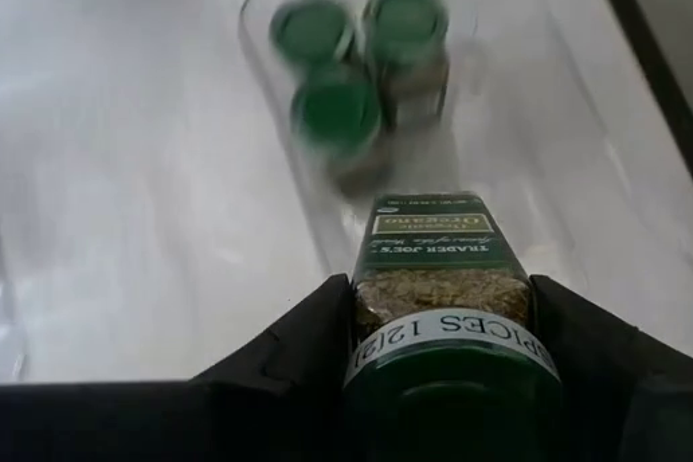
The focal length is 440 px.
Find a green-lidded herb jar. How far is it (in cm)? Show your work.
Location: (404, 14)
Endpoints: (368, 58), (445, 53)
Size in the image = √((445 - 368)² + (58 - 53)²) = 77 px
Physical size ≈ 4.1 cm
Depth = focal length · physical size / size in the image = 440 · 4.1 / 77 = 23.4 cm
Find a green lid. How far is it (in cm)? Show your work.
Location: (312, 24)
Endpoints: (273, 40), (351, 23)
Size in the image = √((351 - 273)² + (40 - 23)²) = 80 px
Physical size ≈ 4.1 cm
Depth = focal length · physical size / size in the image = 440 · 4.1 / 80 = 22.5 cm
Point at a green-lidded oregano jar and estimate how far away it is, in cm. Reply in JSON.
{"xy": [453, 390], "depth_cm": 6.7}
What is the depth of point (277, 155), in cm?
32.7
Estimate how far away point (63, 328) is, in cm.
31.0
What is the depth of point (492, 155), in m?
0.322
